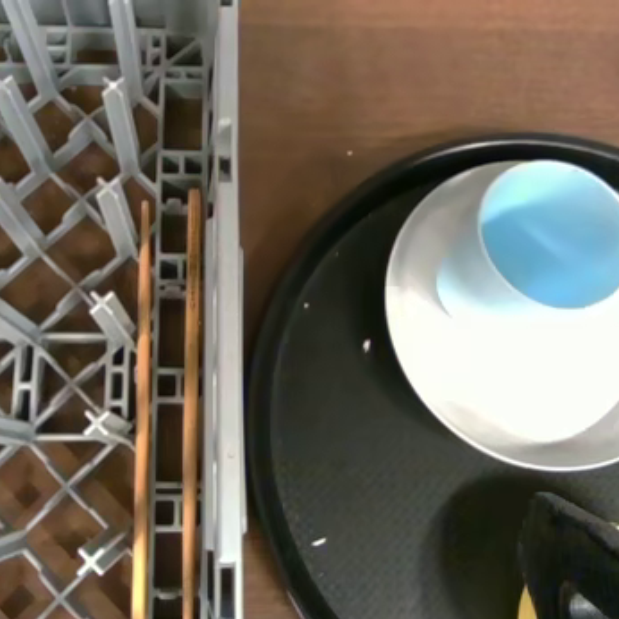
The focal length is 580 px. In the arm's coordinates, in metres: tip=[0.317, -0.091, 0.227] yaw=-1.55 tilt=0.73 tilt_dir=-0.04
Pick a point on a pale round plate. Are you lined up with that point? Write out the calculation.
Pale round plate: at (557, 392)
Where the gripper would land if lowered straight down: (220, 503)
Offset right in the image ≈ 0.201 m
Offset up in the image ≈ 0.061 m
Image right, in the arm's axes = (cos(yaw), sin(yaw)) = (cos(-1.55), sin(-1.55)) = (0.021, -1.000)
Image up, in the arm's axes = (-sin(yaw), cos(yaw)) = (1.000, 0.021)
Move = offset right · image right + offset up · image up = 0.201 · (0.021, -1.000) + 0.061 · (1.000, 0.021) = (0.065, -0.200) m
Goal = tip + move = (0.317, -0.091) + (0.065, -0.200) = (0.382, -0.291) m
Length of the move = √(0.065² + (-0.200)²) = 0.210 m
Lined up (within 0.02 m)? 0.210 ≥ 0.02, so no
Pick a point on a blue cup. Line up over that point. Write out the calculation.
Blue cup: at (541, 256)
Where the gripper would land if lowered straight down: (220, 503)
Offset right in the image ≈ 0.170 m
Offset up in the image ≈ 0.124 m
Image right, in the arm's axes = (cos(yaw), sin(yaw)) = (cos(-1.55), sin(-1.55)) = (0.021, -1.000)
Image up, in the arm's axes = (-sin(yaw), cos(yaw)) = (1.000, 0.021)
Move = offset right · image right + offset up · image up = 0.170 · (0.021, -1.000) + 0.124 · (1.000, 0.021) = (0.128, -0.167) m
Goal = tip + move = (0.317, -0.091) + (0.128, -0.167) = (0.445, -0.258) m
Length of the move = √(0.128² + (-0.167)²) = 0.210 m
Lined up before the move (within 0.02 m)? 0.210 ≥ 0.02, so no
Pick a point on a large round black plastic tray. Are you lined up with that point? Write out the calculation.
Large round black plastic tray: at (390, 508)
Where the gripper would land if lowered straight down: (220, 503)
Offset right in the image ≈ 0.097 m
Offset up in the image ≈ -0.005 m
Image right, in the arm's axes = (cos(yaw), sin(yaw)) = (cos(-1.55), sin(-1.55)) = (0.021, -1.000)
Image up, in the arm's axes = (-sin(yaw), cos(yaw)) = (1.000, 0.021)
Move = offset right · image right + offset up · image up = 0.097 · (0.021, -1.000) + (-0.005) · (1.000, 0.021) = (-0.003, -0.097) m
Goal = tip + move = (0.317, -0.091) + (-0.003, -0.097) = (0.314, -0.188) m
Length of the move = √((-0.003)² + (-0.097)²) = 0.097 m
Lined up (within 0.02 m)? 0.097 ≥ 0.02, so no
